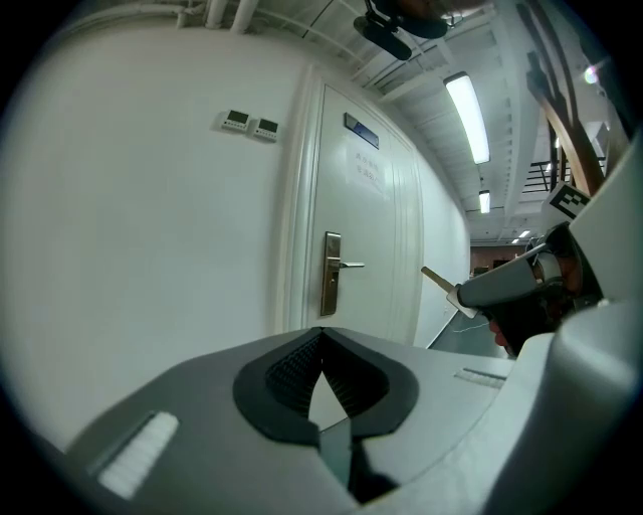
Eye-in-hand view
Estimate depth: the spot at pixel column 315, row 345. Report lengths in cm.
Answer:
About 9.3 centimetres.
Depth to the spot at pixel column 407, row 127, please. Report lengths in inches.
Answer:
Somewhere near 43.4 inches.
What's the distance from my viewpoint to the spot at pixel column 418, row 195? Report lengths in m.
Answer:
The depth is 1.075 metres.
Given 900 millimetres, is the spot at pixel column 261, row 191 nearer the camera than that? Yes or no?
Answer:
yes
